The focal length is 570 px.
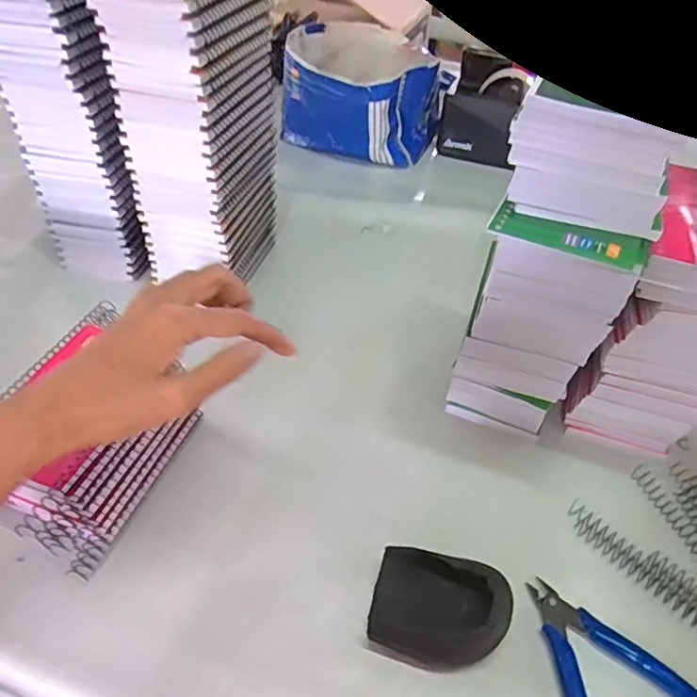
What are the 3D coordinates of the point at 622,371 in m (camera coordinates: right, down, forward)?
(0.198, 0.017, 0.412)

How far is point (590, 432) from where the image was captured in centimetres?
47.5

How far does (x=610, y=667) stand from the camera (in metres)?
0.353

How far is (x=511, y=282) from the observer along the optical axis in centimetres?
37.8

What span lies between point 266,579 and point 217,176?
328mm

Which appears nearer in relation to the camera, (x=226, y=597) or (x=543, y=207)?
(x=543, y=207)

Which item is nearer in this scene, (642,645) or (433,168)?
(642,645)

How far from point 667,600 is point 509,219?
279mm

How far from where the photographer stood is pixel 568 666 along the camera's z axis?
1.152ft

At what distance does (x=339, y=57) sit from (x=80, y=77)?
48.6 cm

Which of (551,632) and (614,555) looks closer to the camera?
(551,632)

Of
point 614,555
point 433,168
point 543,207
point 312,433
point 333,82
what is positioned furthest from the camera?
point 433,168

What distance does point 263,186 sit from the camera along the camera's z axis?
0.592m

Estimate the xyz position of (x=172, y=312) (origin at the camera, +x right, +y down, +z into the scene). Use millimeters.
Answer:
(-99, -21, 322)

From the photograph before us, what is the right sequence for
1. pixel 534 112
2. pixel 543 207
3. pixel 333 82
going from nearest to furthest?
pixel 534 112, pixel 543 207, pixel 333 82

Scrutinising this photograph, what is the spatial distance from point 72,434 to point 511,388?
0.986 feet

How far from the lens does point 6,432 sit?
281 mm

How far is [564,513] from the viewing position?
1.393 feet

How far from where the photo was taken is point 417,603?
36.2 cm

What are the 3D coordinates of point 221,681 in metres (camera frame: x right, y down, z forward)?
(-0.075, 0.198, 0.339)

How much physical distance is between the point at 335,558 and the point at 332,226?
1.326 ft

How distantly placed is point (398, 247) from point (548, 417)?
277 millimetres

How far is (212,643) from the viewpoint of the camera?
353 millimetres
